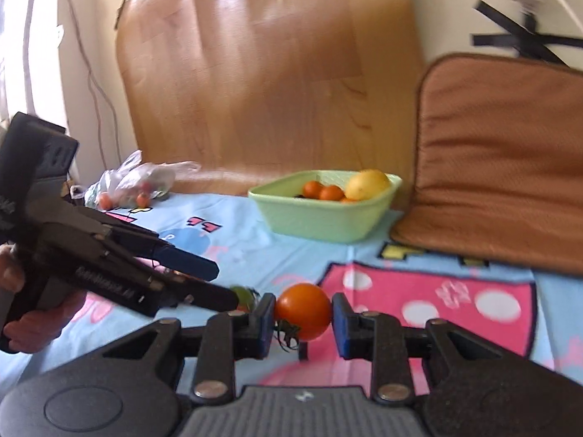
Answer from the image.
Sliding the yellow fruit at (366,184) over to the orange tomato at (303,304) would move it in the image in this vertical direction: down.
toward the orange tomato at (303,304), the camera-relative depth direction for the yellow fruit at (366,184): closer
